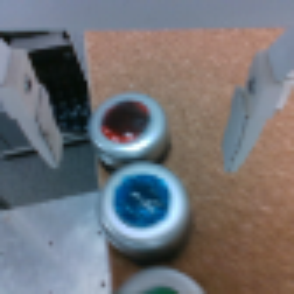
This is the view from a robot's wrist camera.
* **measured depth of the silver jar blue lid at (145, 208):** 0.262m
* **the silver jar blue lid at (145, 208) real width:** 0.063m
